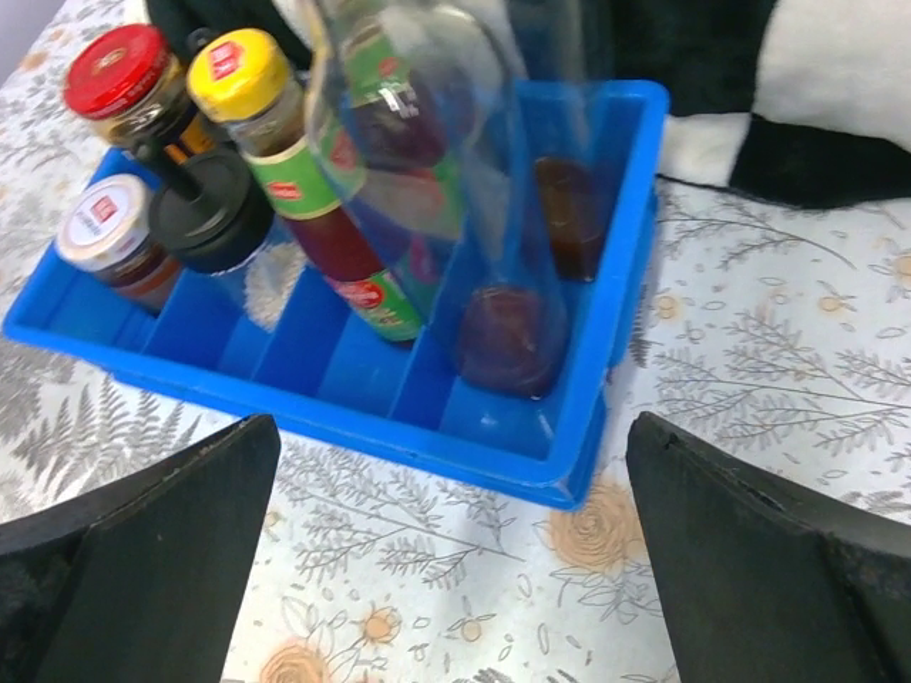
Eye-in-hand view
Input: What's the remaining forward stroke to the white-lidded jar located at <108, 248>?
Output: 175 millimeters
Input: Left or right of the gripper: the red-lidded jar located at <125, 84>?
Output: Left
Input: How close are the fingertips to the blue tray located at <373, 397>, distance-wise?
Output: 213 millimeters
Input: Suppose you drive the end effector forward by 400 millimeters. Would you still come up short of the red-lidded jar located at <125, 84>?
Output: No
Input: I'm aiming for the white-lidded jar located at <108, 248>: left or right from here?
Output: Left
